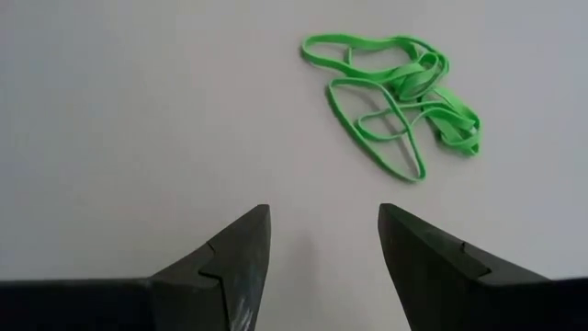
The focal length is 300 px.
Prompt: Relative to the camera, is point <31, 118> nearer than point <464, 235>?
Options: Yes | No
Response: Yes

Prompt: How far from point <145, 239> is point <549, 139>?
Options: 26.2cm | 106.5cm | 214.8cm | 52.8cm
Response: 26.2cm

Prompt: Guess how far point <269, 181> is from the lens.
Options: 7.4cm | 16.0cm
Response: 16.0cm

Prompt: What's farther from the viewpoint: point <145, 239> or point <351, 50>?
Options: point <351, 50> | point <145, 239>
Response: point <351, 50>

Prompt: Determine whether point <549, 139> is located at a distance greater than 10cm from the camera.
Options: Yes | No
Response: Yes

